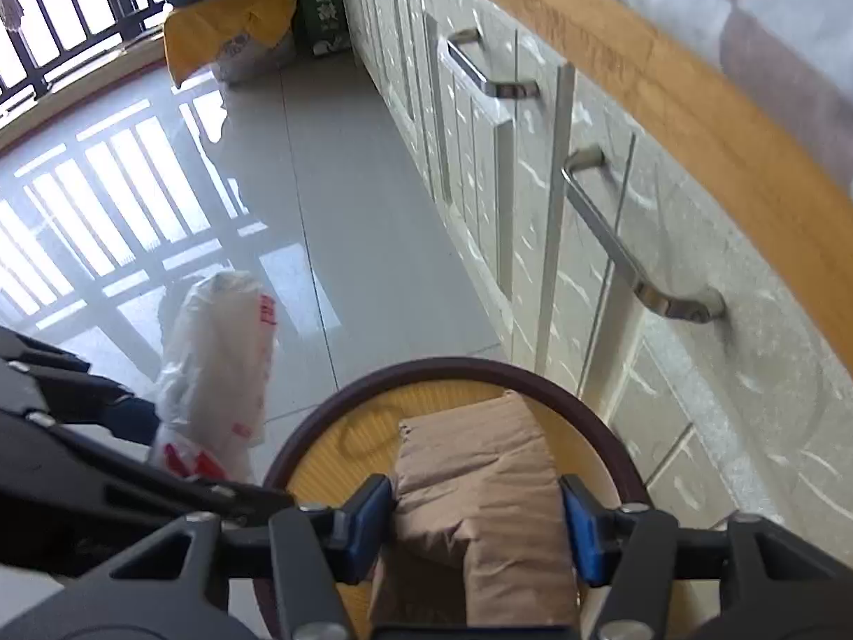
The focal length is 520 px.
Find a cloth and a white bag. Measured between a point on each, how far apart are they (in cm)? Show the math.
Cloth: at (479, 552), depth ≈ 10.3 cm
White bag: at (212, 381), depth ≈ 18.2 cm
Gap across the image ≈ 10.8 cm
Depth gap = 18.2 - 10.3 = 7.9 cm
Total distance = √(gap across the image² + depth gap²) = √(10.8² + 7.9²) = 13.4 cm
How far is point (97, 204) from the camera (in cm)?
94.6
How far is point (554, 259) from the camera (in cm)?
33.8
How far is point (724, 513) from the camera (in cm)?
21.6
